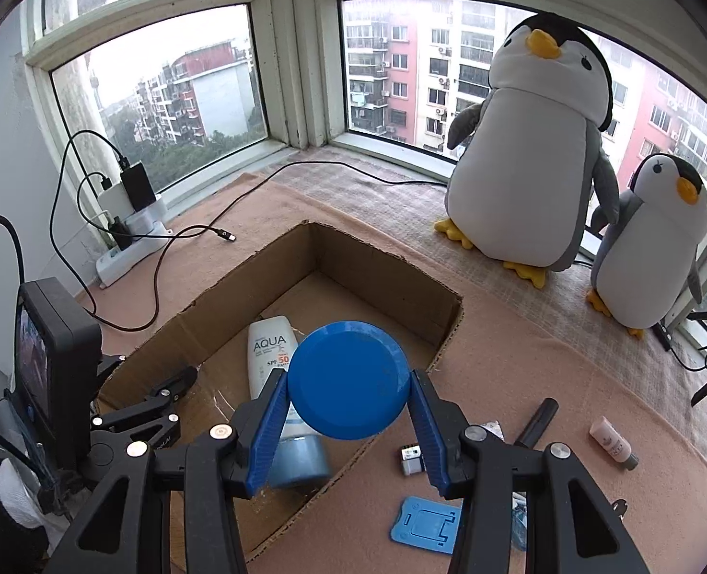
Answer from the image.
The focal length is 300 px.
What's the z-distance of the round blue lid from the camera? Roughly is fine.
10 centimeters

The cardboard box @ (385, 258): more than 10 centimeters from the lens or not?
yes

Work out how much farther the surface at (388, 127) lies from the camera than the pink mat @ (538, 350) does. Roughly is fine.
25 centimeters

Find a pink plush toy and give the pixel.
The camera can't see the pink plush toy from here.

